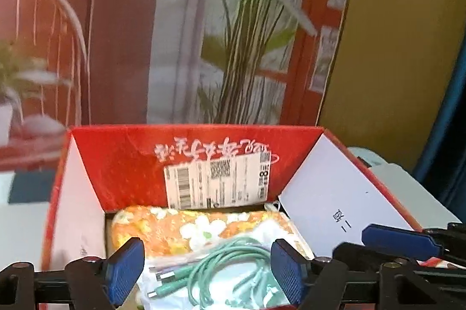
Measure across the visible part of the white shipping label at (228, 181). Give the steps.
Physical size ≈ 12.7 cm
Opposite edges: (165, 190), (269, 176)
Size in pixels = sqrt((269 - 165)^2 + (190 - 176)^2) = 105 px
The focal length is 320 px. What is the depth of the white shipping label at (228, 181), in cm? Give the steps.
Depth = focal length * physical size / size in pixels = 320 * 12.7 / 105 = 38.7 cm
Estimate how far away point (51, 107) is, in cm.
51.4
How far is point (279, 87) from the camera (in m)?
0.623
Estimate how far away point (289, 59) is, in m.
0.593
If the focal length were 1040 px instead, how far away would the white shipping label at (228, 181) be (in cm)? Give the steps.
Depth = focal length * physical size / size in pixels = 1040 * 12.7 / 105 = 125.8 cm
